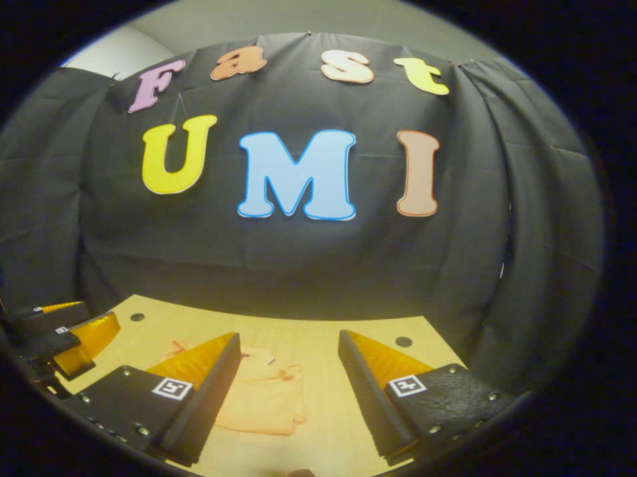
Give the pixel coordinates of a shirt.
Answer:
[263,402]

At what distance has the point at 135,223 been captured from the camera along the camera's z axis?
552 millimetres

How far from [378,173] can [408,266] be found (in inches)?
13.48

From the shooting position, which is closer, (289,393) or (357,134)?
(289,393)

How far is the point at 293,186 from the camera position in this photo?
57.6cm

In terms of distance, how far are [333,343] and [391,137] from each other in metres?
0.70

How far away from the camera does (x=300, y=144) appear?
556 mm

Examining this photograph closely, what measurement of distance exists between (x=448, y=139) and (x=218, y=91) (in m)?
0.82

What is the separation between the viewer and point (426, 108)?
0.54 metres

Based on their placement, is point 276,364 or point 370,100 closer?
point 276,364

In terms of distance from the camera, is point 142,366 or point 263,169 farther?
point 263,169

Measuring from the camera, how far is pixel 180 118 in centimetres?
50.6

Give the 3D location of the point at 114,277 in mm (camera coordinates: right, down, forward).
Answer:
(-861, 186, 571)

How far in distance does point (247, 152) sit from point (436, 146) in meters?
0.61

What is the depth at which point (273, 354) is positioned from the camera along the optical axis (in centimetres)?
44.3

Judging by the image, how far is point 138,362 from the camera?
0.27 m

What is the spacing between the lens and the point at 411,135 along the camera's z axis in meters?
0.56

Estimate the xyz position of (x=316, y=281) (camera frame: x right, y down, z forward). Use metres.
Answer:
(-0.003, 0.147, 0.631)
